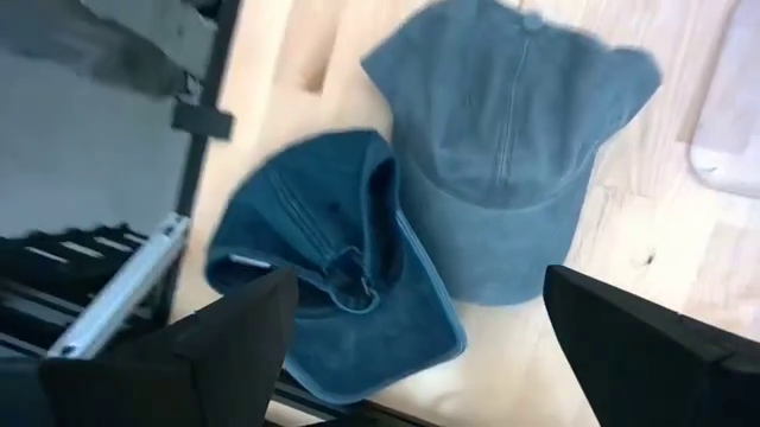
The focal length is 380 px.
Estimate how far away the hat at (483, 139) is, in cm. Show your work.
Physical span ≈ 17.3 cm
Edge pixels: (370, 77), (584, 194)
Span in pixels = √((584 − 370)² + (194 − 77)²) = 244 px
Depth = focal length × physical span ÷ span in pixels = 380 × 17.3 ÷ 244 = 26.9 cm
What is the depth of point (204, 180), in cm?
35.0
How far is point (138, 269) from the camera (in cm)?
32.2
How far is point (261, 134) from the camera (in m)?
0.336
